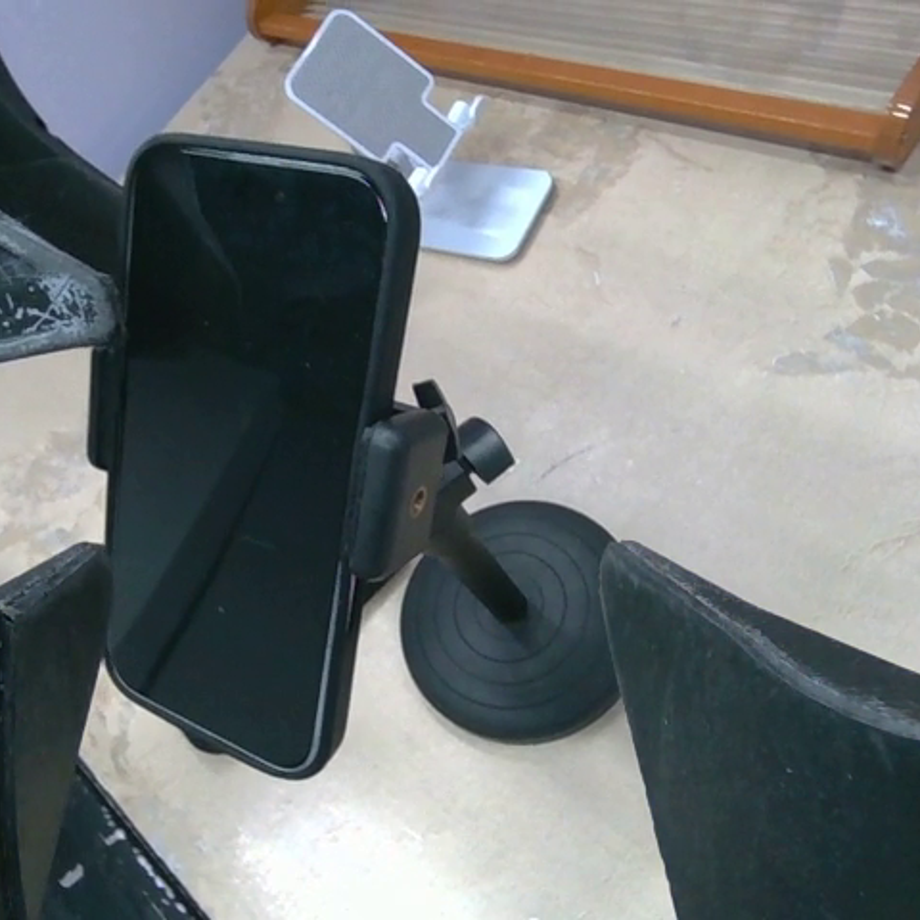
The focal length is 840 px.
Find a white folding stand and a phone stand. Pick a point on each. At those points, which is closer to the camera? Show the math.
White folding stand: at (357, 81), depth ≈ 45.0 cm
Phone stand: at (503, 637), depth ≈ 37.0 cm
Compare the depths: 37.0 < 45.0
Closer to the camera: phone stand
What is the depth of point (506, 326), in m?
0.465
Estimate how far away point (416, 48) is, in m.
0.578
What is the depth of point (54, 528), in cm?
53.4
